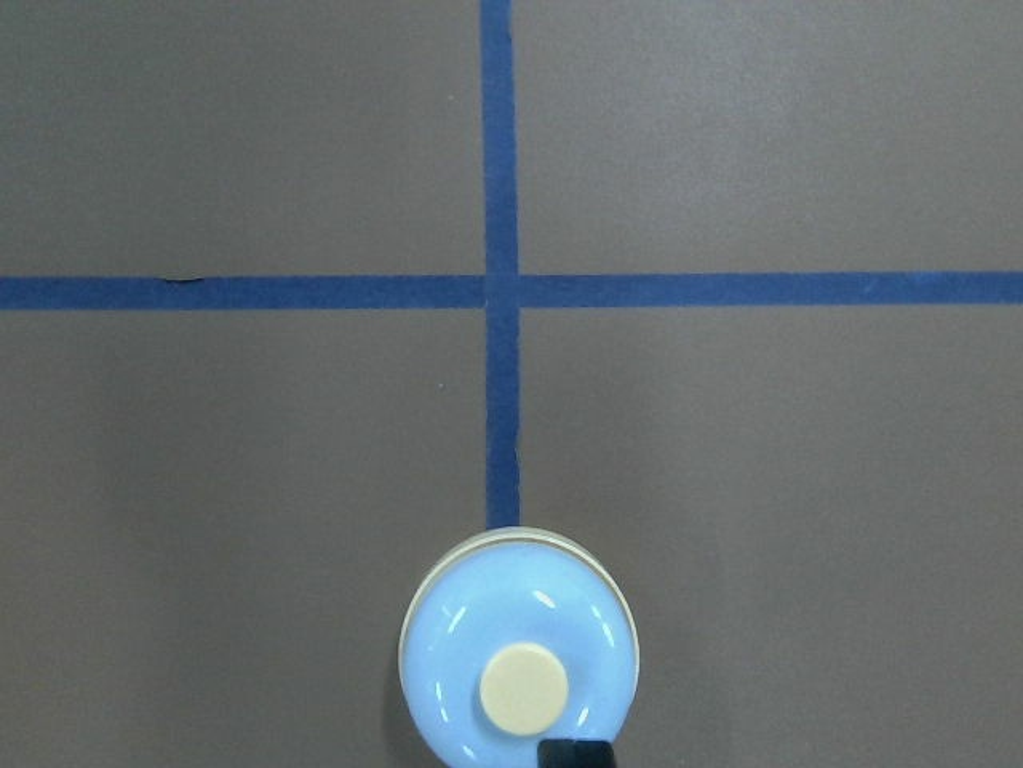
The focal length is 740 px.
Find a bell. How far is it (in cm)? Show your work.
Position in the image: (520, 660)
Edges: (398, 647), (636, 647)
Span in the image = 636 - 398 = 238 px
Real span ~ 5.9 cm
Distance from the camera = focal length * real span / span in the image = 740 * 5.9 / 238 = 18.3 cm
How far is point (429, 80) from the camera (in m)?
0.220
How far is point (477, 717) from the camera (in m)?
0.171
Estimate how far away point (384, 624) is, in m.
0.206
